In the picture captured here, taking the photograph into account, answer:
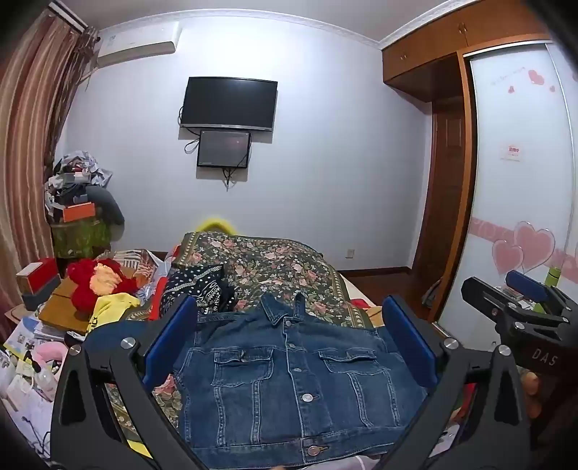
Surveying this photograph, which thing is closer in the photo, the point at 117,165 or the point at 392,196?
the point at 117,165

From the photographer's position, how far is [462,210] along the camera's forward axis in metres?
1.035

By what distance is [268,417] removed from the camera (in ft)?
0.775

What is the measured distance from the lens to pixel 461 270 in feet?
3.474

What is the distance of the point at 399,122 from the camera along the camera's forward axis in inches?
73.75

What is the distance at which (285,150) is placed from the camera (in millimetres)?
1714

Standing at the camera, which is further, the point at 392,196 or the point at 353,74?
the point at 392,196

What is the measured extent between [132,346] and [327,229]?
1.977m

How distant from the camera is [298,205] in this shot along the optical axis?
186.9 cm

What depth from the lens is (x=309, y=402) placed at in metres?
0.255

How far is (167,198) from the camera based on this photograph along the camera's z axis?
5.188 ft

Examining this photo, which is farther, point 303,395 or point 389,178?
point 389,178

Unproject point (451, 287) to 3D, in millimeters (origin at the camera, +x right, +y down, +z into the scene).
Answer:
(1067, 357, 1131)

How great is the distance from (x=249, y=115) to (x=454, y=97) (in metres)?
2.032

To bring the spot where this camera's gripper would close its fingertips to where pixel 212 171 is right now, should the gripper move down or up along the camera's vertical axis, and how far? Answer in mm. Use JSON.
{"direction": "up", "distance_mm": 515}

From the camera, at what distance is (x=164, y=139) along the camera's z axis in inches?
56.96

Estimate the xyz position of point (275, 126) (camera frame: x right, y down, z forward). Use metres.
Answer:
(-0.107, -0.859, 1.637)

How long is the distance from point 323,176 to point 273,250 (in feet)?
3.396

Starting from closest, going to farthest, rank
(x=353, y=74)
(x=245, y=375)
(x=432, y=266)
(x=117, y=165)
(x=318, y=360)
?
(x=245, y=375)
(x=318, y=360)
(x=117, y=165)
(x=353, y=74)
(x=432, y=266)

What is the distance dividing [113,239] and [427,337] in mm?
2188

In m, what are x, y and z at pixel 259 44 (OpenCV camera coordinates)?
(-0.253, -1.620, 1.372)

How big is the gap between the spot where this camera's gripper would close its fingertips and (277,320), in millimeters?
460

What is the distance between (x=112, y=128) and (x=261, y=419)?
2.141 metres

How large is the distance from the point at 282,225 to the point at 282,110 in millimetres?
973

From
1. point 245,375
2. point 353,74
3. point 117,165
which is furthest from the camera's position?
point 353,74

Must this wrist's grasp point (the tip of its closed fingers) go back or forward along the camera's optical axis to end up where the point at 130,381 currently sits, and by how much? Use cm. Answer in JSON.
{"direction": "back", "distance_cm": 8.5}

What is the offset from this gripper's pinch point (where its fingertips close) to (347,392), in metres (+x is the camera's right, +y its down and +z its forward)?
(0.092, 0.215, 0.140)
